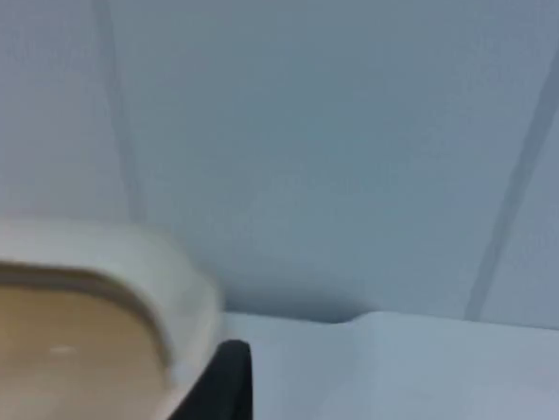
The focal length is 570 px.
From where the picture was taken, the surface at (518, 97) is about 50.5 centimetres away.
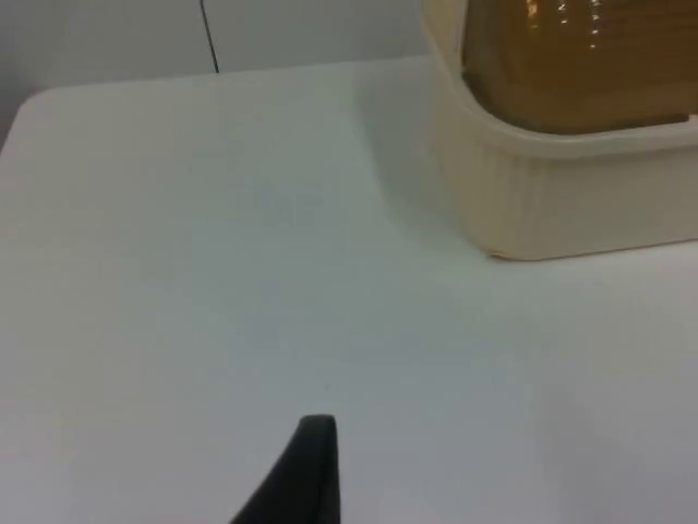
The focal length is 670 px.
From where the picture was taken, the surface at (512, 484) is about 41.1 centimetres away.
